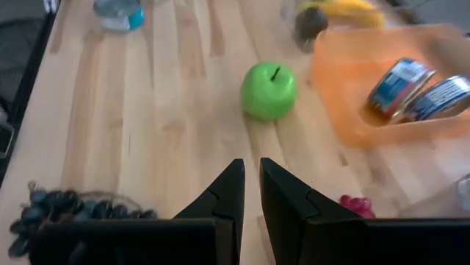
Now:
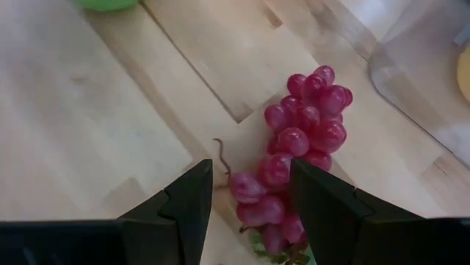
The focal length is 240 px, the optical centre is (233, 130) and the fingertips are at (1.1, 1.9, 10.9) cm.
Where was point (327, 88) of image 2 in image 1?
[363, 208]
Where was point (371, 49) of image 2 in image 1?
[403, 206]
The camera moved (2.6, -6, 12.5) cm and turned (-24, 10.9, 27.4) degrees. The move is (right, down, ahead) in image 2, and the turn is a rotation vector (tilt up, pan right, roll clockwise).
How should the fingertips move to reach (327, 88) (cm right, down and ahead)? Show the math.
In image 1: (363, 208)
Lens distortion: small
Corrected for the turn = (363, 208) rotated by (24, -10.9, -27.4) degrees = (306, 54)
Shift in y = 54 - 88 = -34 px
Pixels from centre = 54 - 130 = -76 px
Depth = (focal length × move down - pixels from centre × move ahead) / shift = (240 × (-6) - (-76) × 12.5) / (-34) = (-1440 - (-950)) / (-34) = -490 / (-34) = 14.4 cm
Right of the camera = (x - centre x) × depth / focal length = (327 - 233) × 14.4 / 240 = 5.6 cm
Down from the camera = (y - centre y) × depth / focal length = (88 - 130) × 14.4 / 240 = -2.5 cm
From the fingertips = (right, down, depth) - fingertips = (5.6, -2.5, 14.4) - (1.1, 1.9, 10.9) = (4.5, -4.4, 3.5) cm
Between the fingers? no
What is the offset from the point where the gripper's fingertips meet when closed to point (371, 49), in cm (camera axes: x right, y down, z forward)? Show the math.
In image 1: (403, 206)
Lens distortion: small
Corrected for the turn = (403, 206) rotated by (24, -10.9, -27.4) degrees = (337, 35)
Shift in x = 337 - 371 = -34 px
Pixels from centre = 337 - 233 = 104 px
Depth = (focal length × move right - pixels from centre × move ahead) / shift = (240 × 2.6 - 104 × 12.5) / (-34) = (624 - 1300) / (-34) = -676 / (-34) = 19.9 cm
Right of the camera = (x - centre x) × depth / focal length = (371 - 233) × 19.9 / 240 = 11.4 cm
Down from the camera = (y - centre y) × depth / focal length = (49 - 130) × 19.9 / 240 = -6.7 cm
From the fingertips = (right, down, depth) - fingertips = (11.4, -6.7, 19.9) - (1.1, 1.9, 10.9) = (10.3, -8.6, 9.0) cm
Between the fingers? no
